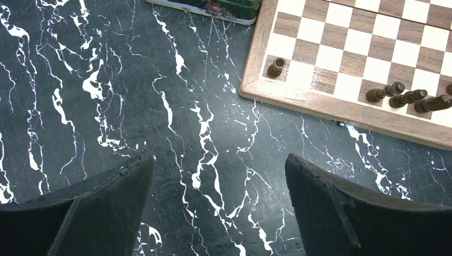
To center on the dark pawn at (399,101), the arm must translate right.
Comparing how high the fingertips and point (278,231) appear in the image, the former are higher.
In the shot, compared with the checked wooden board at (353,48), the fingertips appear lower.
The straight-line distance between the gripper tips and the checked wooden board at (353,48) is 9.9 inches.
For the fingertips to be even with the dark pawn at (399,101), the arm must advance 4.6 inches.
